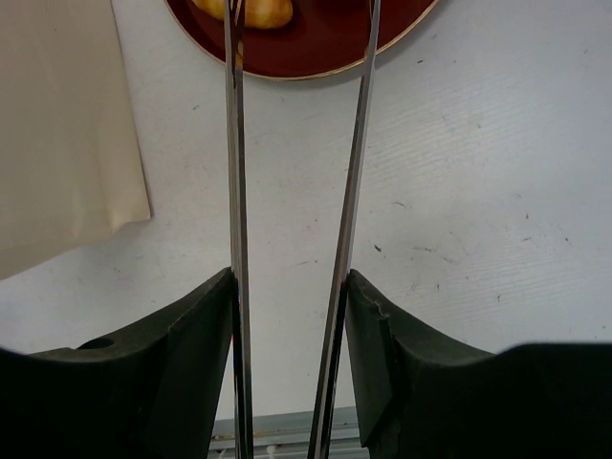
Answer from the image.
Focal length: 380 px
In the actual world, the spot at pixel (285, 166) is how far from the spot at pixel (203, 193)? No need to be exact. Write numbers in words.
Answer: ten centimetres
How far into the scene is the spot at pixel (207, 153), counting from the camera? No need to be exact. Write numbers in words.
Answer: thirty-nine centimetres
Given the spot at pixel (177, 412) and the spot at pixel (462, 313), return the one closer to the camera.
Answer: the spot at pixel (177, 412)
How far into the scene is the spot at pixel (403, 366), counting from the camera? No need to be exact. Write numbers in words.
Answer: six centimetres
Please tell me the depth of the spot at pixel (376, 262) as seen from the camera. No need to be exact. Write numbers in words.
Answer: thirty-five centimetres
